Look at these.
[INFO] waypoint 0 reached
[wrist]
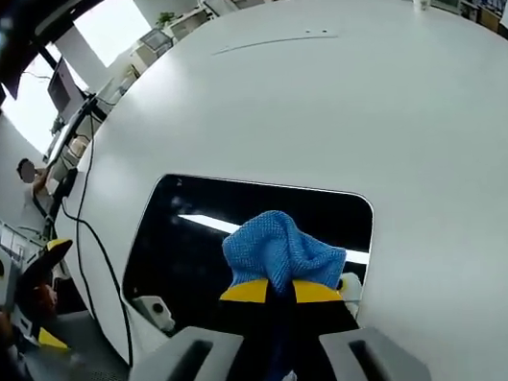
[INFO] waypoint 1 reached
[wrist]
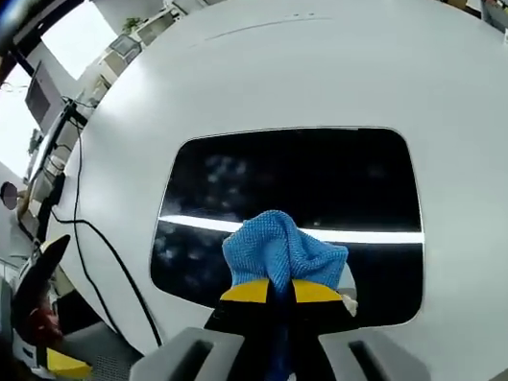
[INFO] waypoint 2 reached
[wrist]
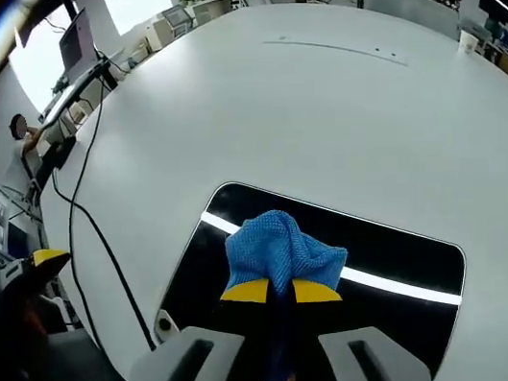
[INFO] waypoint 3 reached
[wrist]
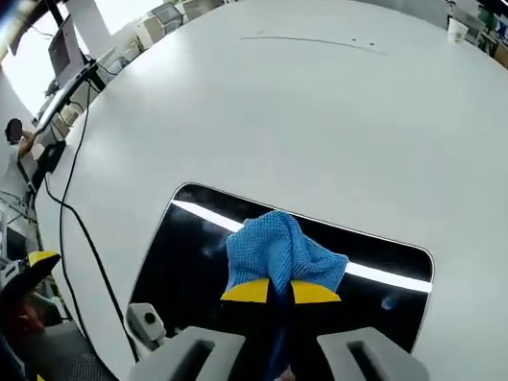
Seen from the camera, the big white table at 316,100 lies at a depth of 0.206 meters.
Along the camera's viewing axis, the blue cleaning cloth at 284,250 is 0.110 meters out.
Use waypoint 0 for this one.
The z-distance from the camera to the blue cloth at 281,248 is 0.107 meters.
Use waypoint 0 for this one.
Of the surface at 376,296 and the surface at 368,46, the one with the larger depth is the surface at 368,46.
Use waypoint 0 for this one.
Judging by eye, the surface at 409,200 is 0.121 meters from the camera.
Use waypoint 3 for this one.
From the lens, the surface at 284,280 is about 0.103 meters away.
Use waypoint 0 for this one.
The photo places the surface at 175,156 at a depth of 0.245 meters.
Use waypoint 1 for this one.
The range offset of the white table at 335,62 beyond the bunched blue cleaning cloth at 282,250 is 0.100 meters.
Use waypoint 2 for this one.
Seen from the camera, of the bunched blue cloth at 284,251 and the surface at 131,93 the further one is the surface at 131,93.
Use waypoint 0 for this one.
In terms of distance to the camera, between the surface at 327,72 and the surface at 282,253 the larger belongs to the surface at 327,72.
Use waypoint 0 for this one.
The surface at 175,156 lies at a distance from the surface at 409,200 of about 0.258 meters.
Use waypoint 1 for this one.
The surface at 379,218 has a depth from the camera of 0.122 meters.
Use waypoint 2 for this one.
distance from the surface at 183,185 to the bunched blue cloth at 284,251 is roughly 0.132 meters
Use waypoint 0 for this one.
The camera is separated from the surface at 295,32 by 0.328 meters.
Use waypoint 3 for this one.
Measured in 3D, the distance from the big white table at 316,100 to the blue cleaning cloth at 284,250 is 0.175 meters.
